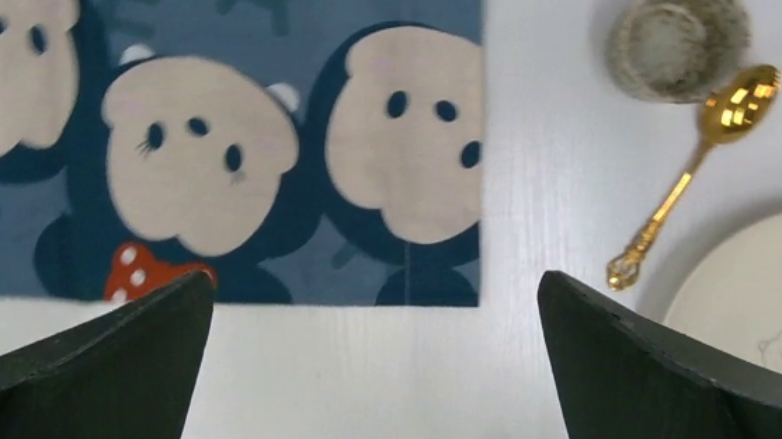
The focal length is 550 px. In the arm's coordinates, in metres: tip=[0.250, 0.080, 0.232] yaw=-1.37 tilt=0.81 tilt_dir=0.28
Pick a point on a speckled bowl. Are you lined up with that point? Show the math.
Speckled bowl: pixel (678, 41)
Spot straight below the gripper: (403, 213)
Offset right in the picture ≈ 0.173 m
Offset up in the picture ≈ 0.112 m
Picture right, in the arm's axes = (cos(yaw), sin(yaw)) = (cos(-1.37), sin(-1.37)) = (0.199, -0.980)
Picture up, in the arm's axes = (-sin(yaw), cos(yaw)) = (0.980, 0.199)
Move = offset right × picture right + offset up × picture up = 0.173 × (0.199, -0.980) + 0.112 × (0.980, 0.199) = (0.144, -0.147) m
Target = tip + move = (0.250, 0.080) + (0.144, -0.147) = (0.394, -0.067) m
Distance to move = √(0.144² + (-0.147)²) = 0.206 m
Lined up (within 0.02 m)? 0.206 ≥ 0.02, so no
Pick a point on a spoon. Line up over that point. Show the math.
Spoon: pixel (734, 108)
Spot straight below the gripper: (403, 213)
Offset right in the picture ≈ 0.206 m
Offset up in the picture ≈ 0.069 m
Picture right, in the arm's axes = (cos(yaw), sin(yaw)) = (cos(-1.37), sin(-1.37)) = (0.199, -0.980)
Picture up, in the arm's axes = (-sin(yaw), cos(yaw)) = (0.980, 0.199)
Move = offset right × picture right + offset up × picture up = 0.206 × (0.199, -0.980) + 0.069 × (0.980, 0.199) = (0.109, -0.188) m
Target = tip + move = (0.250, 0.080) + (0.109, -0.188) = (0.359, -0.108) m
Distance to move = √(0.109² + (-0.188)²) = 0.217 m
Lined up before moving (within 0.02 m)? 0.217 ≥ 0.02, so no
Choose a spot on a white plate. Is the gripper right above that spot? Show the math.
White plate: pixel (757, 300)
Spot straight below the gripper: (403, 213)
Offset right in the picture ≈ 0.232 m
Offset up in the picture ≈ -0.054 m
Picture right, in the arm's axes = (cos(yaw), sin(yaw)) = (cos(-1.37), sin(-1.37)) = (0.199, -0.980)
Picture up, in the arm's axes = (-sin(yaw), cos(yaw)) = (0.980, 0.199)
Move = offset right × picture right + offset up × picture up = 0.232 × (0.199, -0.980) + (-0.054) × (0.980, 0.199) = (-0.007, -0.238) m
Target = tip + move = (0.250, 0.080) + (-0.007, -0.238) = (0.243, -0.158) m
Distance to move = √((-0.007)² + (-0.238)²) = 0.238 m
Lined up (within 0.02 m)? 0.238 ≥ 0.02, so no
